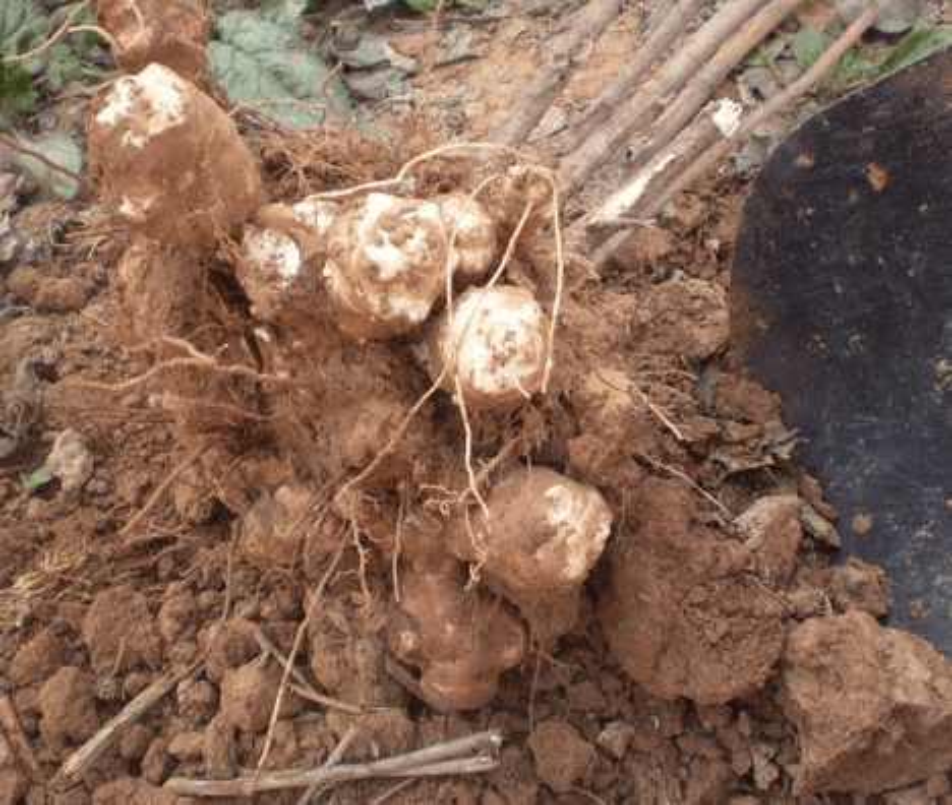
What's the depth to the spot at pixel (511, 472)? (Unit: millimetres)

606 mm

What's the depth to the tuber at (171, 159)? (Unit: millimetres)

571 mm

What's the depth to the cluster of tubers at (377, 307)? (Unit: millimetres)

568 mm

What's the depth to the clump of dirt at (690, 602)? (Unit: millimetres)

638 mm

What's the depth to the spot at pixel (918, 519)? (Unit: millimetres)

697 mm

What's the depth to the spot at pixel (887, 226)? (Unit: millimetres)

701 mm

